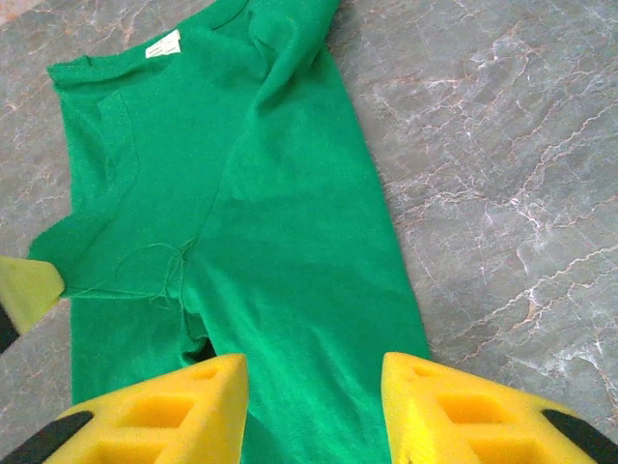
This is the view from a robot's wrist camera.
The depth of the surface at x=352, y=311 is 186 millimeters.
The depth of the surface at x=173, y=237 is 216 millimeters.
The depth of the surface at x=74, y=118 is 293 millimeters.
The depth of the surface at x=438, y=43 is 210 millimeters.
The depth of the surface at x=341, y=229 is 199 millimeters.
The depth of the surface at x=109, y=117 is 277 millimeters.
